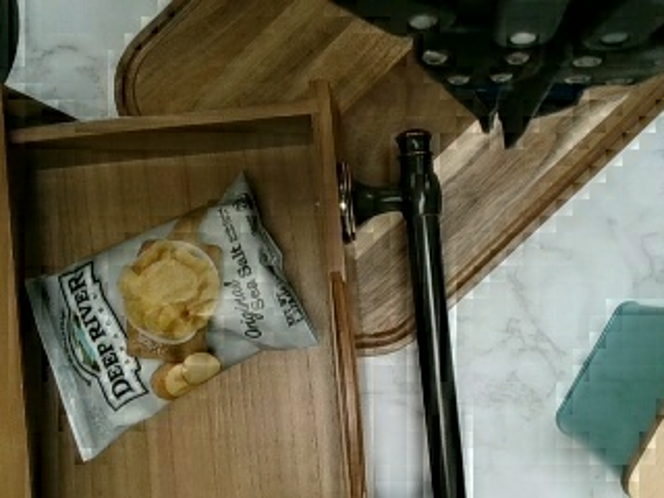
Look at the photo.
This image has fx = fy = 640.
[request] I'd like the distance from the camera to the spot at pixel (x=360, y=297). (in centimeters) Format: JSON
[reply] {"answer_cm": 47.8}
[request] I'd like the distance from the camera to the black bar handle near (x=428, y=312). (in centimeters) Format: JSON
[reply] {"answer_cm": 40.3}
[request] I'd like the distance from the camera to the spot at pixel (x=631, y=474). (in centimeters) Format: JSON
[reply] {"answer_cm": 33.1}
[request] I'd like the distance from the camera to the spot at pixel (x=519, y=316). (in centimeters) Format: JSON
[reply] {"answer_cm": 48.0}
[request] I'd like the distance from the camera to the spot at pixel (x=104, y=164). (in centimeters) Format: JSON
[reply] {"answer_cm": 48.4}
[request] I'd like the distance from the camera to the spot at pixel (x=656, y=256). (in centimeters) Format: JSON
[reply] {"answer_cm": 47.1}
